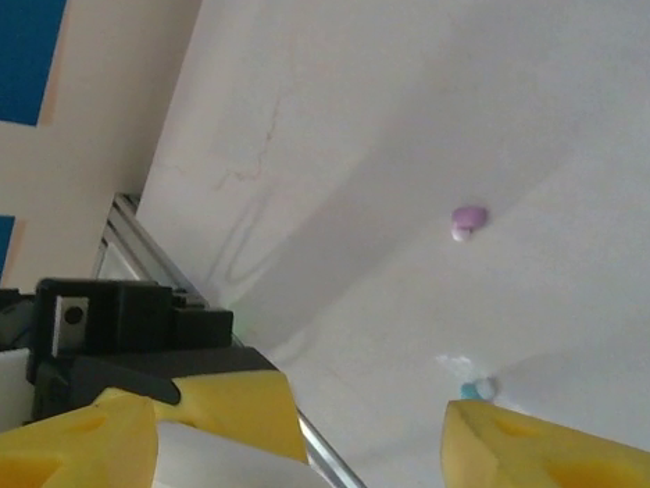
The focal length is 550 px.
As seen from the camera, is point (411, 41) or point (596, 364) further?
point (411, 41)

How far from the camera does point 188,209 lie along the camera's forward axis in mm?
626

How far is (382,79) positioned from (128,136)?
1.369ft

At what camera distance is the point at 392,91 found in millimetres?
430

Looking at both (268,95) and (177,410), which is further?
(268,95)

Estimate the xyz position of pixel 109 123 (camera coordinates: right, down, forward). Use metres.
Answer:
(-0.281, -0.157, 0.687)

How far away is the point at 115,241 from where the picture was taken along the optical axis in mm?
743

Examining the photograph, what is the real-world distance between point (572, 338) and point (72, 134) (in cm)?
60.2

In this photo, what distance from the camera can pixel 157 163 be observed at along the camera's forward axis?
2.229 ft

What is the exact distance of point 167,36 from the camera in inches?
26.66

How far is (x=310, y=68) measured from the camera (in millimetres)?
494

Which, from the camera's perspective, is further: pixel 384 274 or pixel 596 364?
pixel 384 274

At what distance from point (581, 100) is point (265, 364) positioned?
0.889 feet

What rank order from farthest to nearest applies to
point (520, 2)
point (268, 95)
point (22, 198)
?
point (22, 198) → point (268, 95) → point (520, 2)

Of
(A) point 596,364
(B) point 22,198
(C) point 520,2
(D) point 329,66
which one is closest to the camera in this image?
(A) point 596,364

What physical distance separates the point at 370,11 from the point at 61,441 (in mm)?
442

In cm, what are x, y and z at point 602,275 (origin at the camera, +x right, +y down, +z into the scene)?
(15.9, 1.8, 32.3)

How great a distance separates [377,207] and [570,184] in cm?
14.7

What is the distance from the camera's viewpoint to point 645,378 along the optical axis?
307 millimetres

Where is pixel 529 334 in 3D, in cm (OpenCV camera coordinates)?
(12.8, 5.6, 35.1)

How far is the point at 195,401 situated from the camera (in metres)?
0.134

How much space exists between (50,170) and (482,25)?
1.788 feet

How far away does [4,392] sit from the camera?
0.169 metres
